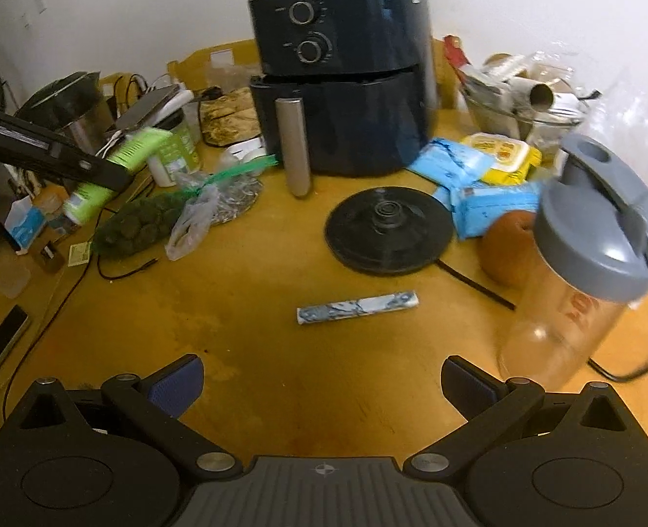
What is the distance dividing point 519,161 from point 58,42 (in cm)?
167.8

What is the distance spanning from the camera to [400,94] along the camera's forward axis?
0.429m

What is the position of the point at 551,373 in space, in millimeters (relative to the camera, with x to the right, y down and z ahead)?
(173, 83, 230)

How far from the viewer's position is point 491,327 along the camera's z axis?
1.053 ft

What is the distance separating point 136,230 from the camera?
0.468 meters

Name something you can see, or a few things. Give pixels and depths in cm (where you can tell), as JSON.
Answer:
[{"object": "table", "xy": [255, 320], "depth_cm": 37.5}, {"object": "clear shaker bottle", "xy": [581, 281]}, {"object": "blue-white sachet", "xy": [356, 308], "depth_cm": 35.4}]

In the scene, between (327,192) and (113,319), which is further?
(327,192)

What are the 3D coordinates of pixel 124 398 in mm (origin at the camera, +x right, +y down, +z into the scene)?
(-48, 32, 74)

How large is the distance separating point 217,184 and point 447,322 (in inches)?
14.51

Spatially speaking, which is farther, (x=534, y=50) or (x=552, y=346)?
(x=534, y=50)

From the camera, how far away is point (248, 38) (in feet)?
2.716

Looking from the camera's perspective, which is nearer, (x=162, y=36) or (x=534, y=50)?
(x=534, y=50)

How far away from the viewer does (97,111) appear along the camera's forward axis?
0.553 m

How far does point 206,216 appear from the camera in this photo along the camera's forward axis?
19.38 inches

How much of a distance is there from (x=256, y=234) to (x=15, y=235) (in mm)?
549

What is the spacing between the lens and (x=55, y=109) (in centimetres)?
48.7

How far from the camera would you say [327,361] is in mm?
328

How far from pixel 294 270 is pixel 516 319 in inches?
9.75
